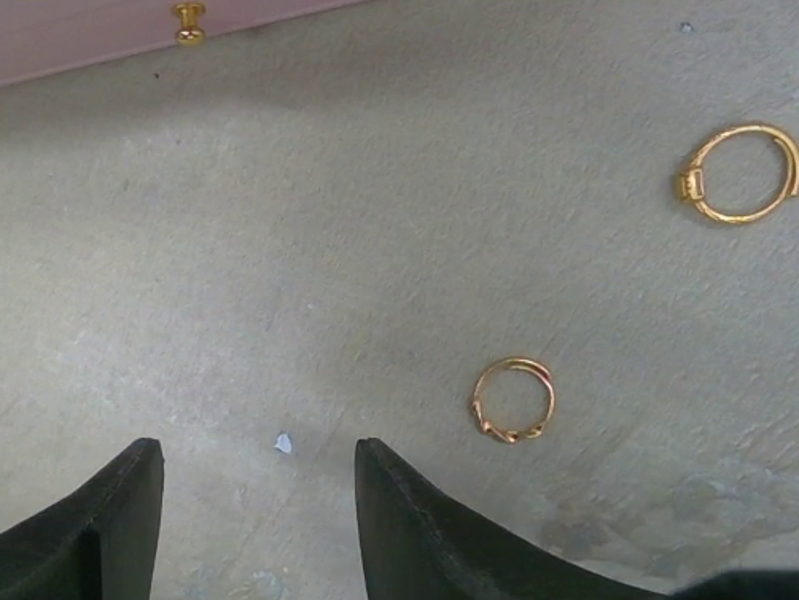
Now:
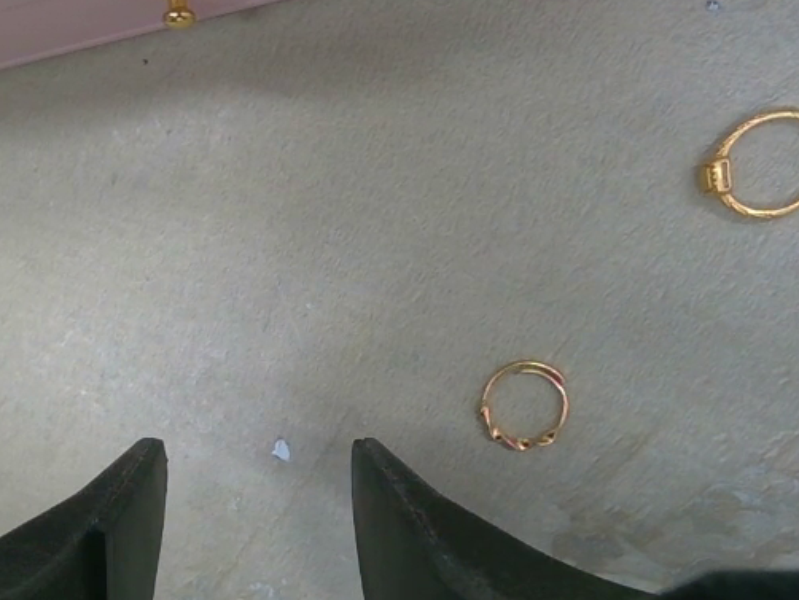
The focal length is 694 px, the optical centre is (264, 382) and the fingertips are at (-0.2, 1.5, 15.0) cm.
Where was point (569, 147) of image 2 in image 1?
[554, 157]
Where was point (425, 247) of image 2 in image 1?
[420, 251]
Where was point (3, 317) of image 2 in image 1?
[18, 317]
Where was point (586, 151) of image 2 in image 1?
[570, 161]
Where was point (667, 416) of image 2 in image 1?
[648, 409]
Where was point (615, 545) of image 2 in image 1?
[600, 532]
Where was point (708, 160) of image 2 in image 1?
[683, 169]
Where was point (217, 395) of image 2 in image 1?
[222, 391]
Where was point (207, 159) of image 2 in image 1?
[215, 168]
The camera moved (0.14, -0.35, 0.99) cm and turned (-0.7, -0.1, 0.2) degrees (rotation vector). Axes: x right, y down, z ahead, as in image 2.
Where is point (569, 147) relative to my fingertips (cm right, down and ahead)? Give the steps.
In image 1: (554, 157)
Lens distortion: small
Without the rotation = (554, 157) rotated by (0.7, 0.1, -0.2) degrees = (556, 146)
Shift in x = 556 − 569 = -13 px
Pixels from centre = 556 − 264 = 292 px
Depth = (focal length × move right − pixels from centre × move ahead) ÷ shift = (694 × 0.14 − 292 × 0.99) ÷ (-13) = (97.16 − 289.08) ÷ (-13) = -191.92 ÷ (-13) = 14.8 cm
Right of the camera = (x − centre x) × depth ÷ focal length = (569 − 264) × 14.8 ÷ 694 = 6.5 cm
Down from the camera = (y − centre y) × depth ÷ focal length = (147 − 382) × 14.8 ÷ 694 = -5.0 cm
Offset = (right, down, depth) − fingertips = (6.5, -5.0, 14.8) − (-0.2, 1.5, 15.0) = (6.7, -6.5, -0.2) cm
Between the fingers? no
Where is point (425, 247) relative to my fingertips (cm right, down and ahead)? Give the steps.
In image 1: (420, 251)
Lens distortion: small
Without the rotation = (420, 251) rotated by (0.7, 0.1, -0.2) degrees = (421, 242)
Shift in y = 242 − 247 = -5 px, too small to triangulate
Depth by eye ≈ 16.8 cm
Right of the camera = (x − centre x) × depth ÷ focal length = (425 − 264) × 16.8 ÷ 694 = 3.9 cm
Down from the camera = (y − centre y) × depth ÷ focal length = (247 − 382) × 16.8 ÷ 694 = -3.3 cm
Offset = (right, down, depth) − fingertips = (3.9, -3.3, 16.8) − (-0.2, 1.5, 15.0) = (4.1, -4.8, 1.8) cm
Between the fingers? no
